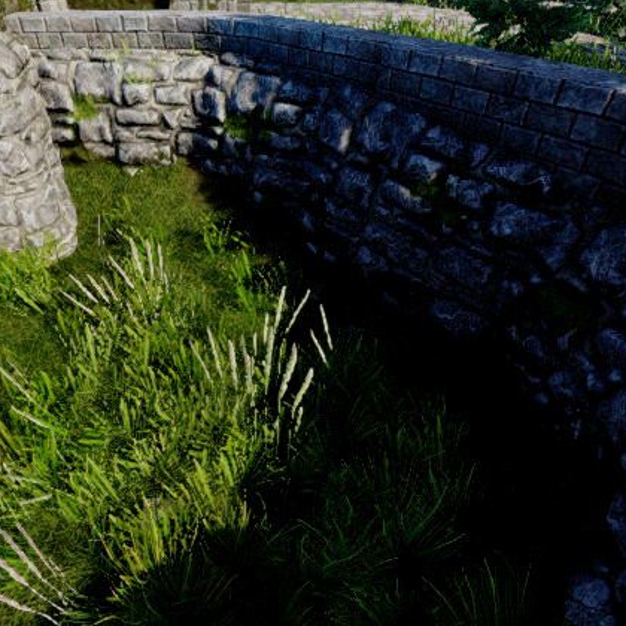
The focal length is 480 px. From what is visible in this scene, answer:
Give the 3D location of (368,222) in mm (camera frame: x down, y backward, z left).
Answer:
(-912, -5085, -537)

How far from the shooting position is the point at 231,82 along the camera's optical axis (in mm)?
5966

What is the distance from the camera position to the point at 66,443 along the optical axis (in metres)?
3.99

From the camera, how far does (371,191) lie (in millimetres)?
4990

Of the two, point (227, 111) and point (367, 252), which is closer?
point (367, 252)

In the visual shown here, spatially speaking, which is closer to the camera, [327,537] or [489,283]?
[327,537]

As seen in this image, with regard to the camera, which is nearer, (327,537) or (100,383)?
(327,537)

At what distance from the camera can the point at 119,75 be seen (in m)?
6.21

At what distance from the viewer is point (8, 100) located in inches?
217

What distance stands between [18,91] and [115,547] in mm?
5587

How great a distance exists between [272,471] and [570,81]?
367 centimetres

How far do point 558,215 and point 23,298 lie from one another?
576 centimetres

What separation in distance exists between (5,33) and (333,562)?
7568mm

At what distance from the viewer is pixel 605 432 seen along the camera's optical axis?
10.9 ft

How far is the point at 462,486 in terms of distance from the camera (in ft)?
12.8

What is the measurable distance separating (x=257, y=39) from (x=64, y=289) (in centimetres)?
389

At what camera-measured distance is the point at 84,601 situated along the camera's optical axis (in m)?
3.01

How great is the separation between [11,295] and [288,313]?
3376 millimetres

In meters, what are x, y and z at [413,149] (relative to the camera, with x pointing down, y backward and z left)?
(-1.47, -4.61, -0.88)

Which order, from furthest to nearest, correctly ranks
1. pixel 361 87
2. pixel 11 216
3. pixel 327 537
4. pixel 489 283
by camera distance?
pixel 11 216
pixel 361 87
pixel 489 283
pixel 327 537

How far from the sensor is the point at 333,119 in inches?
205

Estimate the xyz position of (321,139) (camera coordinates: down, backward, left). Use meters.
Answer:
(-1.86, -5.33, -0.05)

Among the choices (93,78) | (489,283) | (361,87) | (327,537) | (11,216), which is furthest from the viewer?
(93,78)
